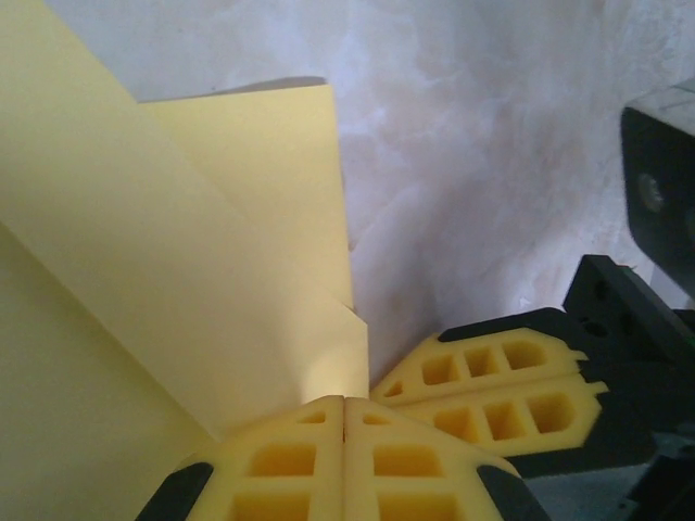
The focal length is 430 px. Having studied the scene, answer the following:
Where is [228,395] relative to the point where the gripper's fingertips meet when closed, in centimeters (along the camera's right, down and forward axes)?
(-2.4, -0.7, -0.6)

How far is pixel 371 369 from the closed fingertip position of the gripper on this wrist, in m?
0.04

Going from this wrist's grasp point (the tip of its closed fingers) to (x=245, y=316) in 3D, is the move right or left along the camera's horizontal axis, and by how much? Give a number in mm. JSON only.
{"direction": "left", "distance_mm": 21}

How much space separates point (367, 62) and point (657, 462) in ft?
0.39

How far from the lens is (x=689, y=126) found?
0.08m

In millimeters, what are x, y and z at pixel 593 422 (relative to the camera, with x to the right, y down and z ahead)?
(58, 36, 97)

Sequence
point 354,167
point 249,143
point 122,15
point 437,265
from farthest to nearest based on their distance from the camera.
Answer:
point 437,265 > point 354,167 > point 249,143 > point 122,15

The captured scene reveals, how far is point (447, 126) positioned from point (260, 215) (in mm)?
75

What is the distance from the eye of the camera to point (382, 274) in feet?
0.41

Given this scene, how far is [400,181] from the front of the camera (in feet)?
0.40

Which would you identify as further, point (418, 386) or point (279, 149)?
point (418, 386)

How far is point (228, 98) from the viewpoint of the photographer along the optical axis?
0.08 m

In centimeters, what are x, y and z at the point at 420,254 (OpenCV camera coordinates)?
(2.6, -0.3, 13.6)

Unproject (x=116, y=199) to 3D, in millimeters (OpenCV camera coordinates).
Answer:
(-36, -10, 68)

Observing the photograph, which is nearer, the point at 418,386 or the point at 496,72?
the point at 418,386

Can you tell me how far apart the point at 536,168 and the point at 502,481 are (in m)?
0.17

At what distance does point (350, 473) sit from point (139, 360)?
0.132 ft

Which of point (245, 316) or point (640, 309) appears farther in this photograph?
point (640, 309)

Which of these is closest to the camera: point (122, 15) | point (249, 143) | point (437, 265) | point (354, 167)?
point (122, 15)

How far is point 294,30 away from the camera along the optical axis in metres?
0.09

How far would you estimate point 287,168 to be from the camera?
0.09m

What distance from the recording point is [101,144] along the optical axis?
2.54 inches

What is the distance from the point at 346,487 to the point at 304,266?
52 millimetres

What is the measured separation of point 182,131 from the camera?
74 mm

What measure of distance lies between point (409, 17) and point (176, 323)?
0.10 meters

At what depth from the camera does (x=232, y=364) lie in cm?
8.9

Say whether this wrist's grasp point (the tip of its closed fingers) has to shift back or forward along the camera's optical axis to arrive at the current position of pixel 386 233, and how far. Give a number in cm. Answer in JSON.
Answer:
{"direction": "forward", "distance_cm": 2.7}
